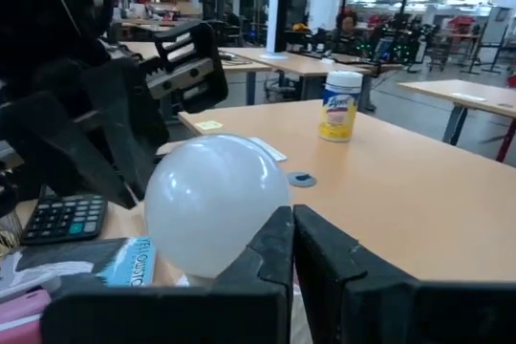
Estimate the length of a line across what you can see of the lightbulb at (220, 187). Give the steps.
Actual size ≈ 5.7 cm
Edges: (158, 249), (261, 147)
Size in the image = √((261 - 158)² + (249 - 147)²) = 145 px
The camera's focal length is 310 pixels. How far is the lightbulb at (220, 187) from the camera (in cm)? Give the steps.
Depth = focal length × actual size / size in the image = 310 × 5.7 / 145 = 12.2 cm
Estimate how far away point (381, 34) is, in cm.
326.1
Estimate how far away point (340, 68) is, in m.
2.633
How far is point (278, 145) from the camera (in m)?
0.922
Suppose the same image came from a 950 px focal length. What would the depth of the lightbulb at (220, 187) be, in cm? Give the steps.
Depth = focal length × actual size / size in the image = 950 × 5.7 / 145 = 37.3 cm
